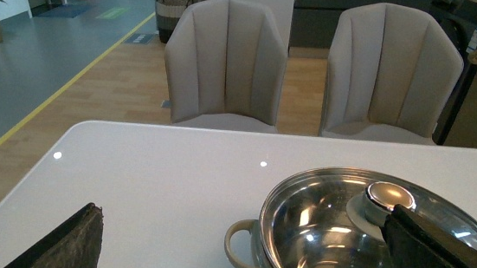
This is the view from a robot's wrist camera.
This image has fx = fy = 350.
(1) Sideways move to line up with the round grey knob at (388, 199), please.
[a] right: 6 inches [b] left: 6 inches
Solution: [a] right: 6 inches
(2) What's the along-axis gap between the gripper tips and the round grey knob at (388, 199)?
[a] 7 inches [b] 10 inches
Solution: [a] 7 inches
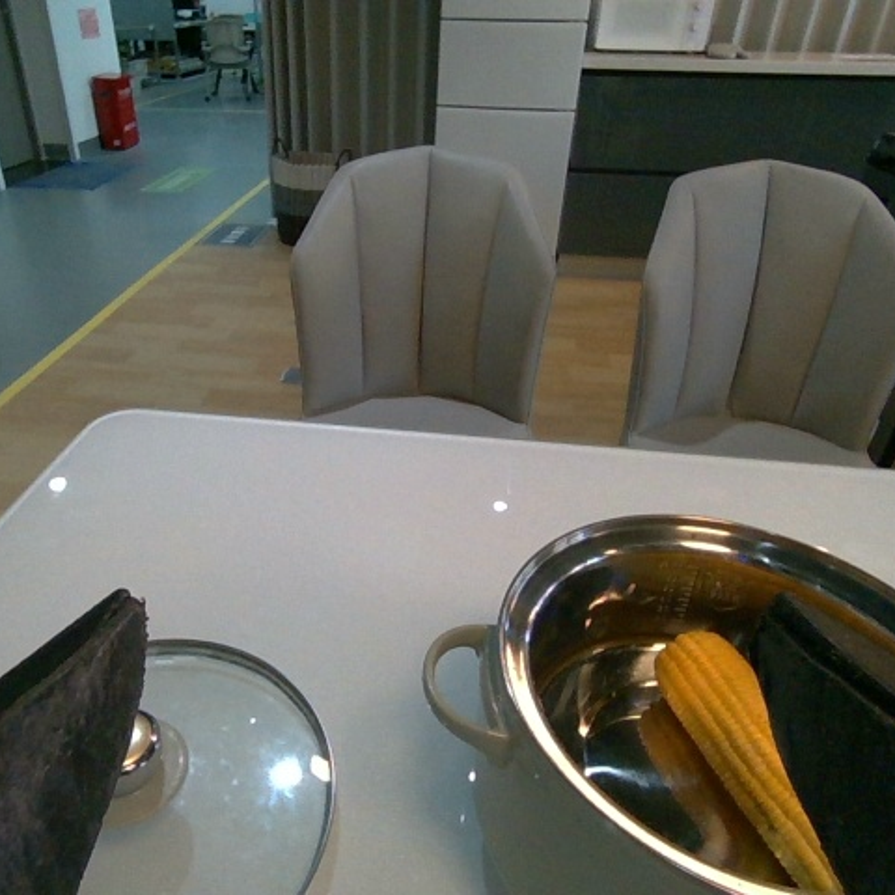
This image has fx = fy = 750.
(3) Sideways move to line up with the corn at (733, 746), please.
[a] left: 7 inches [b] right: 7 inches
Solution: [b] right: 7 inches
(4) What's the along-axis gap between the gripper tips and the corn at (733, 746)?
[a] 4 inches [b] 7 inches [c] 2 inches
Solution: [b] 7 inches
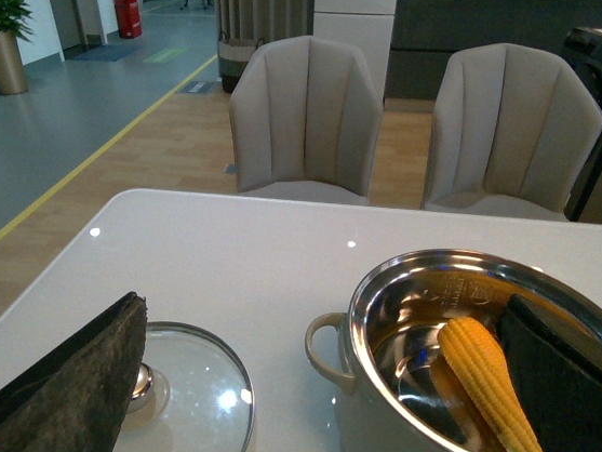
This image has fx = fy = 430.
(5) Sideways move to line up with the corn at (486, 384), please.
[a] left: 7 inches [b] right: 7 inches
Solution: [b] right: 7 inches
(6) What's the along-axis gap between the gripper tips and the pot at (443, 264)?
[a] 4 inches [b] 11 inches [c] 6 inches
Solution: [b] 11 inches
